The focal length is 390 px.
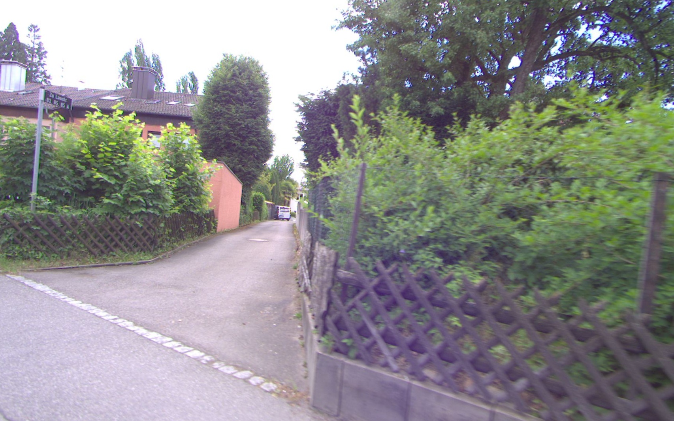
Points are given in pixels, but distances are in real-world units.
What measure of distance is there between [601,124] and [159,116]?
28.7 m

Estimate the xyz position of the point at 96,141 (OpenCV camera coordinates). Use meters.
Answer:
(-5.16, -1.42, 8.70)

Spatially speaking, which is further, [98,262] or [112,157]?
[112,157]

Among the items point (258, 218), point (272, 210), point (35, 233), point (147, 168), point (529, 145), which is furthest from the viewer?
point (272, 210)

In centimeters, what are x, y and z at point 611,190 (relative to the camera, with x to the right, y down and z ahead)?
(209, -15, 290)

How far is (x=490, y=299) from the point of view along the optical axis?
9.32ft

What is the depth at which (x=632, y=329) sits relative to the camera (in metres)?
2.23

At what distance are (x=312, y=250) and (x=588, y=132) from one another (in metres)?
3.92

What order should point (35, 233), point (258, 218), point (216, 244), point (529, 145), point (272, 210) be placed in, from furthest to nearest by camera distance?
1. point (272, 210)
2. point (258, 218)
3. point (216, 244)
4. point (35, 233)
5. point (529, 145)

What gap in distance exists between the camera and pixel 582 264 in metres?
3.01

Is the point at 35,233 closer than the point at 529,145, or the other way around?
the point at 529,145

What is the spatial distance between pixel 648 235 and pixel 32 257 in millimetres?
8386

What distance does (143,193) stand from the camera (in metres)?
8.71

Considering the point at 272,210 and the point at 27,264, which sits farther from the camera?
the point at 272,210

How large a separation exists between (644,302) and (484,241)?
4.37 ft

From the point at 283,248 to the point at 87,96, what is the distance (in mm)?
25956

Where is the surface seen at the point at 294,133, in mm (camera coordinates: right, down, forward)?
(-1108, -1949, 10488)

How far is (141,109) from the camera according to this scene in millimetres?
26940

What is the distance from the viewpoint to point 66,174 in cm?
802

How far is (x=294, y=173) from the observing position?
228 feet

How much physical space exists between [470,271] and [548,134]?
47.0 inches

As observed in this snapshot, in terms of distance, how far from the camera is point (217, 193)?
15.0 m

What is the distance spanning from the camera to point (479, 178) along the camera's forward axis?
4596mm
